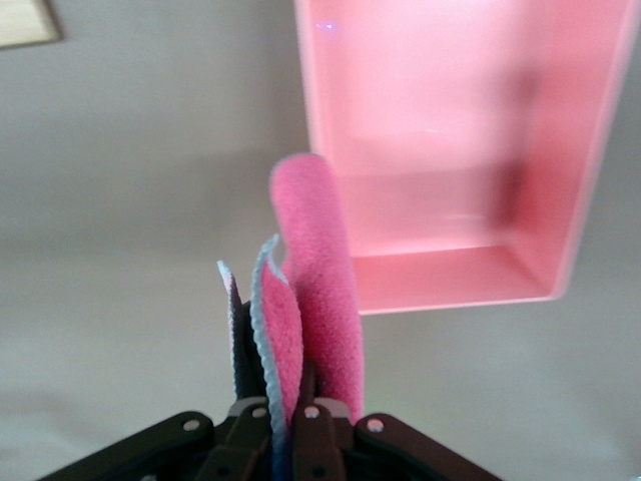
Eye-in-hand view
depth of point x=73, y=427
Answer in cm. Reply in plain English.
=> The range from the camera to point x=73, y=427 is 66.9 centimetres.
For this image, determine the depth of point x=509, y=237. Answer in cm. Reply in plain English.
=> The camera is separated from point x=509, y=237 by 48.3 centimetres.
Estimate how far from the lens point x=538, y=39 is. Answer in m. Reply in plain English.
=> The distance between the lens and point x=538, y=39 is 0.374 metres.
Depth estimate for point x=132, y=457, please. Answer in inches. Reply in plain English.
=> Relative to the camera, point x=132, y=457 sits at a depth of 3.8 inches.
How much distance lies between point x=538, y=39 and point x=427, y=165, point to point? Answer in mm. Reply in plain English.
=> Taking depth into account, point x=538, y=39 and point x=427, y=165 are 158 millimetres apart.
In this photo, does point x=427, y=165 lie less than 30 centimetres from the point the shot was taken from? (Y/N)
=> N
